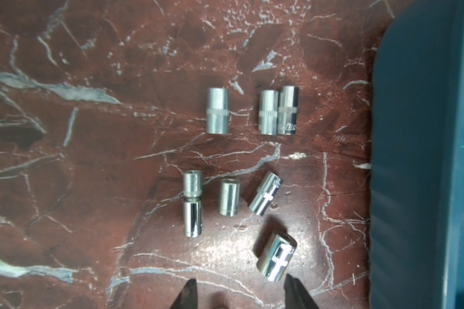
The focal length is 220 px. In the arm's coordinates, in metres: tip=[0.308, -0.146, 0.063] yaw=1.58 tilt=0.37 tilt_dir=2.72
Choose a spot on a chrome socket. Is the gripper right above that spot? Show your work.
Chrome socket: pixel (272, 182)
Spot straight below the gripper: (231, 236)
Error right in the picture ≈ 0.024 m
Error up in the picture ≈ 0.036 m
Picture right, in the arm's axes = (cos(yaw), sin(yaw)) = (cos(1.58), sin(1.58)) = (-0.009, 1.000)
Picture up, in the arm's axes = (-sin(yaw), cos(yaw)) = (-1.000, -0.009)
Move = error right × picture right + error up × picture up = 0.024 × (-0.009, 1.000) + 0.036 × (-1.000, -0.009) = (-0.036, 0.024) m
Goal = tip + move = (0.308, -0.146) + (-0.036, 0.024) = (0.272, -0.122) m
Distance to move = √((-0.036)² + 0.024²) = 0.043 m
Lined up (within 0.02 m)? 0.043 ≥ 0.02, so no
